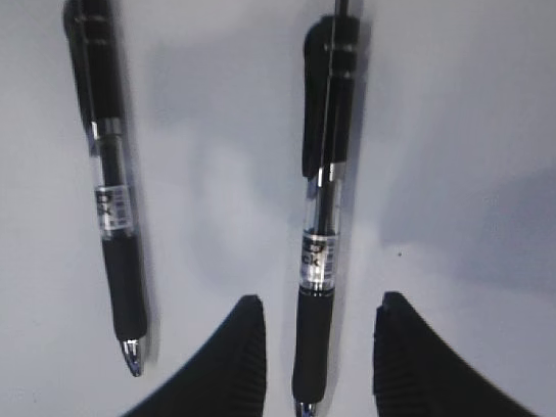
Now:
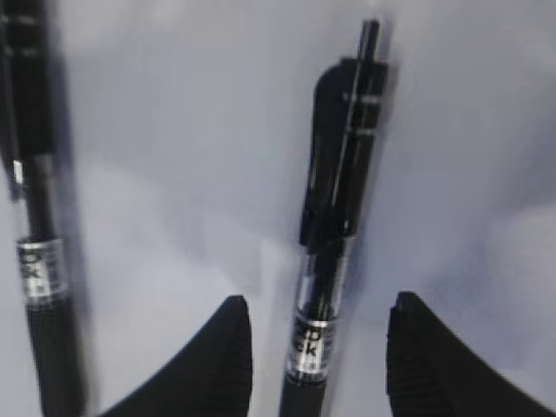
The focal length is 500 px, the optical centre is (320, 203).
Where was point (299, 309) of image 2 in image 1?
[305, 229]
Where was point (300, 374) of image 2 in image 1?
[310, 284]
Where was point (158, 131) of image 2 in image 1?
[194, 95]
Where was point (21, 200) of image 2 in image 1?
[97, 154]
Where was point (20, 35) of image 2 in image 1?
[94, 29]
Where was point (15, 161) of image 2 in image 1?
[93, 122]
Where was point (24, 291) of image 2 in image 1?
[100, 226]
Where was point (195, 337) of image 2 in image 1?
on the gripper
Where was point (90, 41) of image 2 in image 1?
[143, 30]
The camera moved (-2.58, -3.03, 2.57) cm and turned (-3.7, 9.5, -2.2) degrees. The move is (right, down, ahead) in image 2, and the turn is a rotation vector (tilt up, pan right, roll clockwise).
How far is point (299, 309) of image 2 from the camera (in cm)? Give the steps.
Same point in image 1: (305, 229)
Lens distortion: small
With the camera's turn undone = (305, 229) rotated by (3.7, -9.5, 2.2) degrees = (221, 195)
Parallax in y = 195 - 309 = -114 px
Pixels from centre = 195 - 203 = -8 px
Depth = (focal length * move down - pixels from centre * move ahead) / parallax = (500 * (-3.03) - (-8) * 2.57) / (-114) = (-1515 - (-20.56)) / (-114) = -1494.44 / (-114) = 13.1 cm
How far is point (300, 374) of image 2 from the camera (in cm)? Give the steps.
Same point in image 1: (310, 284)
Lens distortion: small
With the camera's turn undone = (310, 284) rotated by (3.7, -9.5, 2.2) degrees = (224, 250)
Parallax in y = 250 - 374 = -124 px
Pixels from centre = 250 - 203 = 47 px
Depth = (focal length * move down - pixels from centre * move ahead) / parallax = (500 * (-3.03) - 47 * 2.57) / (-124) = (-1515 - 120.79) / (-124) = -1635.79 / (-124) = 13.2 cm
